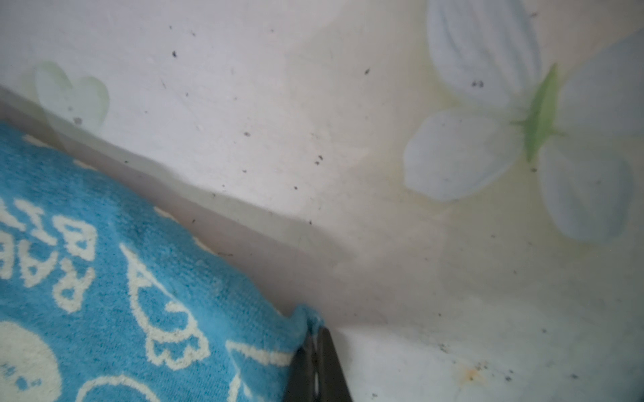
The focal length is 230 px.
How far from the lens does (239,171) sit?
9.5 centimetres

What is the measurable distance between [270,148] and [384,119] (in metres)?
0.046

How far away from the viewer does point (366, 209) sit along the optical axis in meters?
0.093

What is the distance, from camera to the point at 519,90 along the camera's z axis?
0.082 meters

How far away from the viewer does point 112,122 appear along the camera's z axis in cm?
9.5

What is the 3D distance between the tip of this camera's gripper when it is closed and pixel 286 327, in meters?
0.014

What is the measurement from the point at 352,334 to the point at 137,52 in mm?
143

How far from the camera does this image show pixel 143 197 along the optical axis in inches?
3.92

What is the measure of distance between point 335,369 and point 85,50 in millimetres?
147

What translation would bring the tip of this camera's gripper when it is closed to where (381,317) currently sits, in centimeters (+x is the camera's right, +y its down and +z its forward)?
(3.0, -0.7, 0.6)

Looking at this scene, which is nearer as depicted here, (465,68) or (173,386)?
(465,68)

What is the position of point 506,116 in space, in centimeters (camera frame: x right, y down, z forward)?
(7.1, -3.4, 8.4)

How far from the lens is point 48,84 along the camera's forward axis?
0.095 m

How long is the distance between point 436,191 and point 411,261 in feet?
0.095

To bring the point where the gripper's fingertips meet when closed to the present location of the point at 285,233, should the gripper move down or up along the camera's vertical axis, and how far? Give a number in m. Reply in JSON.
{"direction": "up", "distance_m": 0.042}

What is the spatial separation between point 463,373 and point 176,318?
0.428 feet

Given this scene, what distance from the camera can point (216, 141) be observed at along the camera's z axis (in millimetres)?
93

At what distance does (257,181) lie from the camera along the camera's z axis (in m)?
0.095

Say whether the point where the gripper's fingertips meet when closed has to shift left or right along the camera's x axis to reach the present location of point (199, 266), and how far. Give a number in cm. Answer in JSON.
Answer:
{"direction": "left", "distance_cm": 4.4}

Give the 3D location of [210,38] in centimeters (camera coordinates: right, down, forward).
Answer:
(-4.1, -6.3, 8.7)

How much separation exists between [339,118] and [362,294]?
0.070 m

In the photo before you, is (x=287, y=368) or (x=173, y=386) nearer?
(x=287, y=368)

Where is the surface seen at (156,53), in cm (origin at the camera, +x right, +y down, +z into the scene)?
(-6.3, -5.9, 8.9)

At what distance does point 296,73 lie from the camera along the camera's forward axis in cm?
8.7
